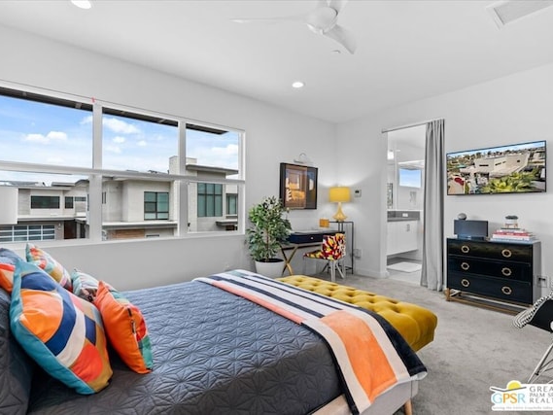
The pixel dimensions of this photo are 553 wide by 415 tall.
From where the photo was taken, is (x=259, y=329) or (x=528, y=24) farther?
(x=528, y=24)

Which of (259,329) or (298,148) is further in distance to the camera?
(298,148)

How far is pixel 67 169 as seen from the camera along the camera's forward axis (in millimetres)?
3038

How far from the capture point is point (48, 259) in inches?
60.0

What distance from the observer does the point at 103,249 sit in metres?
3.21

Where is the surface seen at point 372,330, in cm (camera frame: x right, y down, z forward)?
(51, 65, 161)

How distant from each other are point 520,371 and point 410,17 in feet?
9.44

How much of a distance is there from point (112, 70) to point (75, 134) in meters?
0.81

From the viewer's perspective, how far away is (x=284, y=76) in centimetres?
371

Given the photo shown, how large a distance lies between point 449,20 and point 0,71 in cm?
402

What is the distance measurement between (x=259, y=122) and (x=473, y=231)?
3233 millimetres

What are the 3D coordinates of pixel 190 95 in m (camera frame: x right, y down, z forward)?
(-1.12, -1.44, 3.87)

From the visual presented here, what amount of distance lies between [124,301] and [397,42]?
321cm

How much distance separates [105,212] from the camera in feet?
11.0

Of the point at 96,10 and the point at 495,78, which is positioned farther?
the point at 495,78

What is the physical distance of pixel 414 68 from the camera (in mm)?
3539

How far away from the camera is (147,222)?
3.68 meters

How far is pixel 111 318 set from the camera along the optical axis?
1.13m

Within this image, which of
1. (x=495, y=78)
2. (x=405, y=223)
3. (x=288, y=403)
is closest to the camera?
(x=288, y=403)

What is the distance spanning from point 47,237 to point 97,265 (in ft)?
1.81

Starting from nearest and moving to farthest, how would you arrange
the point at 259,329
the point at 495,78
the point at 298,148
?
the point at 259,329 → the point at 495,78 → the point at 298,148

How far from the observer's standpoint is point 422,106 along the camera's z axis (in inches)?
180

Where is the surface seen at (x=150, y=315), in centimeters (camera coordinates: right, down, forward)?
(-71, 60, 167)
